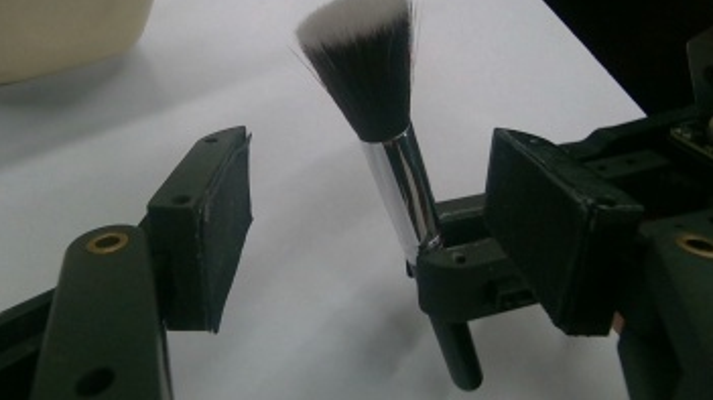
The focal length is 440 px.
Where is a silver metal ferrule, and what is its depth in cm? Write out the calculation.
Position in the image: (395, 161)
Edge pixels: (385, 204), (429, 188)
Size in the image = √((429 − 385)² + (204 − 188)²) = 47 px
True size ≈ 1.2 cm
Depth = focal length × true size ÷ size in the image = 440 × 1.2 ÷ 47 = 11.2 cm
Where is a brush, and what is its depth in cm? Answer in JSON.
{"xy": [352, 35], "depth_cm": 9.4}
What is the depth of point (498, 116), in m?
0.318
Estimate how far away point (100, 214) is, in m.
0.158
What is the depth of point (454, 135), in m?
0.284
